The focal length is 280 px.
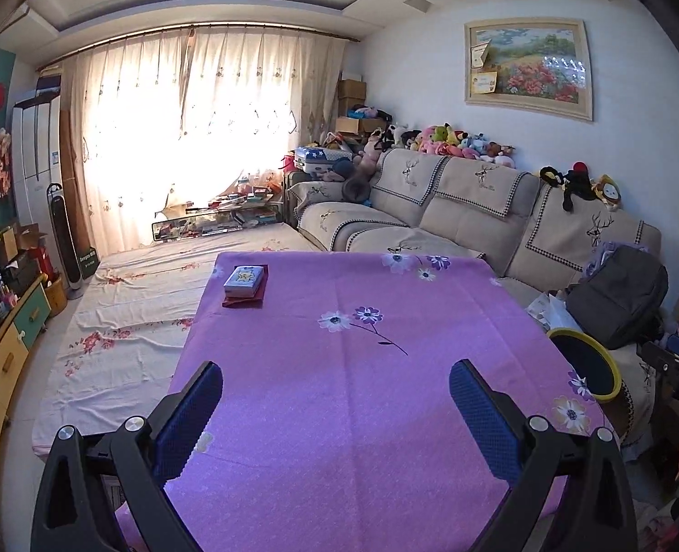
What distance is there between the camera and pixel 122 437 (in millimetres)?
50

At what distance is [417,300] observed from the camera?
501 millimetres

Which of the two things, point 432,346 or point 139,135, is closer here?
point 432,346

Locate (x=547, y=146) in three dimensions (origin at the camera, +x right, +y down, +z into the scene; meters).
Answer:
(1.277, -0.812, 1.232)

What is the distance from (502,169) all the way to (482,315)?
1375 mm

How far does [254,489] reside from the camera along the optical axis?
0.618 feet

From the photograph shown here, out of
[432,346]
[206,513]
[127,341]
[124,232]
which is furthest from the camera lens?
[124,232]

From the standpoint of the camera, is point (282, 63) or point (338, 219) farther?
point (282, 63)

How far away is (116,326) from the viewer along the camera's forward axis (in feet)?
3.563

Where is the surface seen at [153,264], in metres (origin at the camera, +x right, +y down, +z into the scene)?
(-1.390, -0.103, 1.766)

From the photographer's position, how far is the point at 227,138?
240.5 cm

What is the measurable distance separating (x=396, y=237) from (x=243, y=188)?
1.888m

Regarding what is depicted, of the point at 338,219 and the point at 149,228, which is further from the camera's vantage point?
the point at 149,228

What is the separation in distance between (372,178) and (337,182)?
0.318 meters

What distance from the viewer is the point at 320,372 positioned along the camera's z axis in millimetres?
334

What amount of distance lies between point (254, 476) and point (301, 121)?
311.9cm

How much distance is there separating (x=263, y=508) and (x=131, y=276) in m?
1.981

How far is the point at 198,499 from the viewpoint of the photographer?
0.166 meters

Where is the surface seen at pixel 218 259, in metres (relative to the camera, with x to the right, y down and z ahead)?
(-0.258, -0.037, 0.558)

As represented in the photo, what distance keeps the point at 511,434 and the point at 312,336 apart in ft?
1.137

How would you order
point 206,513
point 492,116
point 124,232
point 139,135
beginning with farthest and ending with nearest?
1. point 124,232
2. point 139,135
3. point 492,116
4. point 206,513

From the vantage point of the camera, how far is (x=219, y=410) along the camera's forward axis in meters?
0.263

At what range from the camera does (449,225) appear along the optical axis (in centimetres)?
165.7
